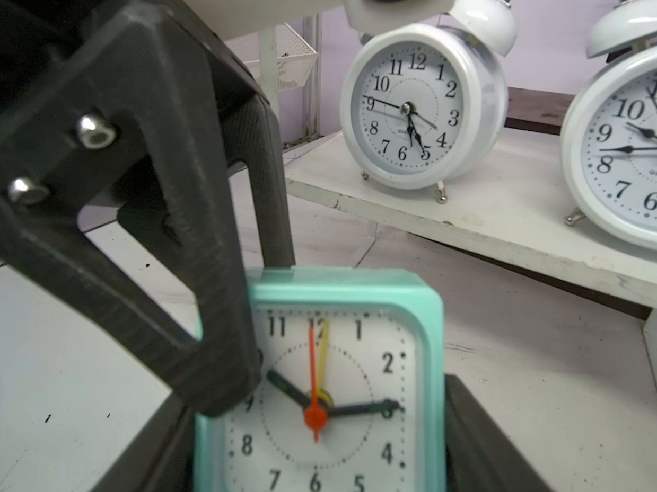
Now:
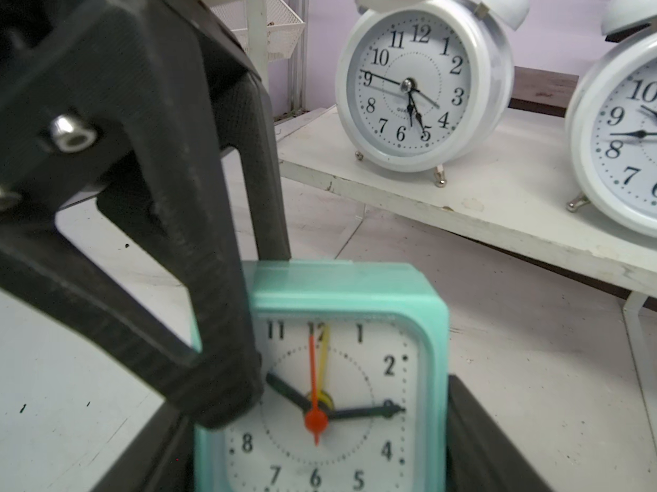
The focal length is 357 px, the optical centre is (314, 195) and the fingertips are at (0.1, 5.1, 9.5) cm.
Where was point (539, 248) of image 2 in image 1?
[536, 259]
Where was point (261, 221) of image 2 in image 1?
[266, 230]
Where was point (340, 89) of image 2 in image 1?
[345, 113]
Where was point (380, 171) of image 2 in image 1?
[384, 189]
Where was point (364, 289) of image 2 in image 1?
[361, 282]
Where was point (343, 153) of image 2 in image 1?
[350, 173]
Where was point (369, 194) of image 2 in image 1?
[374, 210]
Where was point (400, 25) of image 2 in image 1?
[399, 54]
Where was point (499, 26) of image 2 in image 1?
[491, 53]
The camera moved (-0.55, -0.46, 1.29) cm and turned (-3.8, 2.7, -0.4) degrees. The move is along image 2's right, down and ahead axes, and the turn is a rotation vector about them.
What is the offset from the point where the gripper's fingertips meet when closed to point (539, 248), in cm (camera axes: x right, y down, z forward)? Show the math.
In image 1: (536, 259)
Lens distortion: small
Without the rotation = (536, 259) rotated by (3.8, -2.7, 0.4) degrees = (511, 235)
Shift in x = 511 - 539 = -28 px
Pixels from centre = 511 - 314 = 197 px
Depth = (focal length * move right - pixels from centre * move ahead) / shift = (357 * (-0.55) - 197 * 1.29) / (-28) = (-196.35 - 254.13) / (-28) = -450.48 / (-28) = 16.1 cm
Right of the camera ~ 10.2 cm
Down from the camera ~ 2.2 cm
From the fingertips = (right, down, depth) - fingertips = (10.2, 2.2, 16.1) - (0.1, 5.1, 9.5) = (10.1, -2.9, 6.6) cm
Would the fingertips close on that exact spot? no
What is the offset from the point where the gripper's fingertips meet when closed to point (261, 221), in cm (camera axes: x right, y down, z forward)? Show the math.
In image 1: (266, 230)
Lens distortion: small
Without the rotation = (266, 230) rotated by (3.8, -2.7, 0.4) degrees = (249, 206)
Shift in y = 206 - 221 = -15 px
Pixels from centre = 206 - 195 = 11 px
Depth = (focal length * move down - pixels from centre * move ahead) / shift = (357 * (-0.46) - 11 * 1.29) / (-15) = (-164.22 - 14.19) / (-15) = -178.41 / (-15) = 11.9 cm
Right of the camera = (x - centre x) * depth / focal length = (261 - 314) * 11.9 / 357 = -1.8 cm
Down from the camera = (y - centre y) * depth / focal length = (221 - 195) * 11.9 / 357 = 0.9 cm
From the fingertips = (right, down, depth) - fingertips = (-1.8, 0.9, 11.9) - (0.1, 5.1, 9.5) = (-1.9, -4.2, 2.4) cm
Would the fingertips close on that exact spot? no
